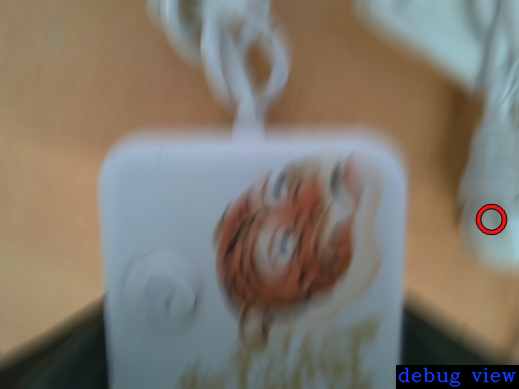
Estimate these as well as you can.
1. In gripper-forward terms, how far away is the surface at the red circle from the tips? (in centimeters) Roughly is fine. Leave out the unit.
3
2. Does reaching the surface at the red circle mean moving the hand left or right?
right
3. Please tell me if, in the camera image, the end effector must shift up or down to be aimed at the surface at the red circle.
up
